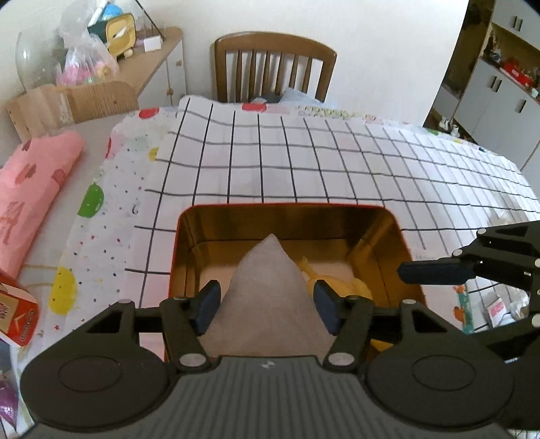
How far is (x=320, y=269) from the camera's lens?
0.236m

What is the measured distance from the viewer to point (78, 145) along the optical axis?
287mm

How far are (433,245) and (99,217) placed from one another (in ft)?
1.325

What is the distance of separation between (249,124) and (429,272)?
31.8 cm

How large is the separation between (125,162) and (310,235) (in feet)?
0.857

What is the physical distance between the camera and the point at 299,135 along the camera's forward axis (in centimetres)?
35.9

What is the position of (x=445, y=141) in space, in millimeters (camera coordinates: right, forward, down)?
(384, 426, -179)

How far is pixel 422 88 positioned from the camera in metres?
0.993

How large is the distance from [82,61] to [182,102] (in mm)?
295

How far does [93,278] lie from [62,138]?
9.76 inches

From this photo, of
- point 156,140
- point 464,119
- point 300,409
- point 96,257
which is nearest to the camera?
point 300,409

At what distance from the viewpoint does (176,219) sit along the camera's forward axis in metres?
0.253

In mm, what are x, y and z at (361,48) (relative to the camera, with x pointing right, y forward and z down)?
(406, 841, -761)

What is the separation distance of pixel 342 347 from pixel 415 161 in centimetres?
40.2

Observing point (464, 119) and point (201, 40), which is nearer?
point (201, 40)

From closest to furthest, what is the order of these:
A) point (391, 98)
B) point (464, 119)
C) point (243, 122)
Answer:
point (243, 122) → point (391, 98) → point (464, 119)

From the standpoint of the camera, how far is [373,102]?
1074 mm

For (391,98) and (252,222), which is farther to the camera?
(391,98)

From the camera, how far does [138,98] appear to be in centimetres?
39.7

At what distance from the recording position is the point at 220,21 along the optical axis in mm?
716

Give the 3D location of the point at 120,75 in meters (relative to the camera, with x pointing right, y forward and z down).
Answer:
(-0.351, 0.451, -0.358)

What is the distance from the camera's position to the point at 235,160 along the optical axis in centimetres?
31.3

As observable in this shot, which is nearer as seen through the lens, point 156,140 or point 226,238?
point 226,238
